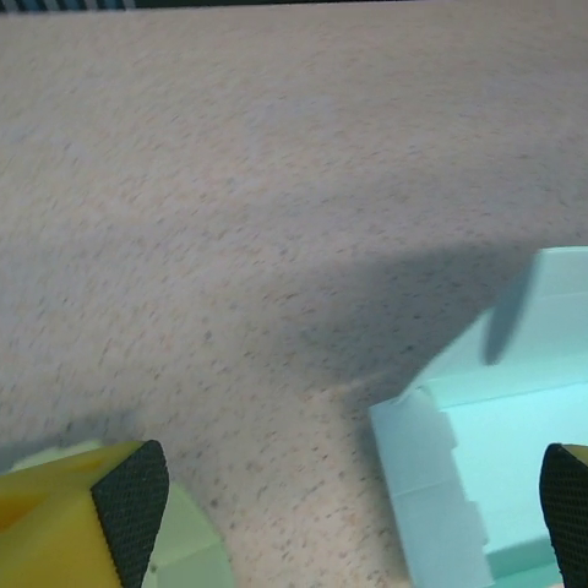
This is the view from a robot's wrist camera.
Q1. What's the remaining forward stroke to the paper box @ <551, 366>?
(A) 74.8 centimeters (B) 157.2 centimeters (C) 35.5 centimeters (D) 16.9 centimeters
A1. (D) 16.9 centimeters

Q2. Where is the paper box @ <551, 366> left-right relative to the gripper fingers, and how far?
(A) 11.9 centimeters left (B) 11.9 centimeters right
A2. (B) 11.9 centimeters right

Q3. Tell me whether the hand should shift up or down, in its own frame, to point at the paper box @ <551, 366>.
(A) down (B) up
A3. (A) down

